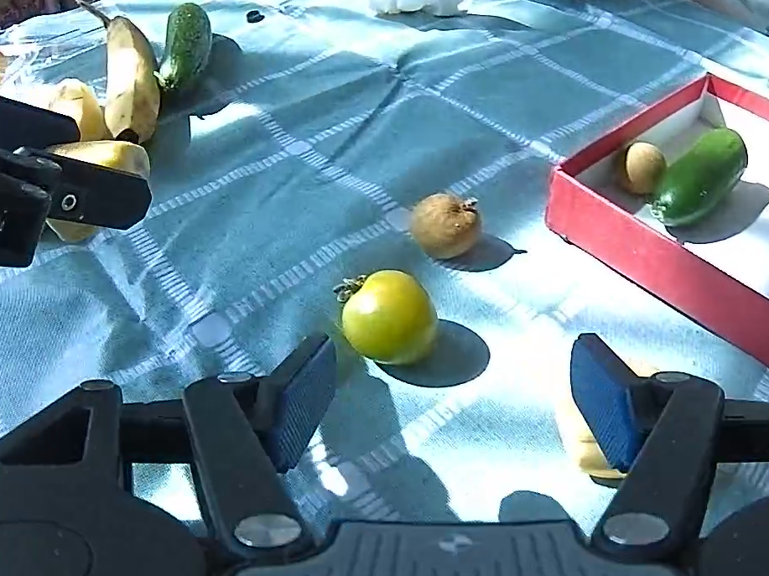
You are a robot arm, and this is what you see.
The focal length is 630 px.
Does dragging the box at pixel <693, 260> leftward take it away from the middle of the image? Format: JSON
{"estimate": "no"}
If I poke the box at pixel <693, 260> on its left side, will it slide toward the centre of the photo? Format: JSON
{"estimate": "no"}
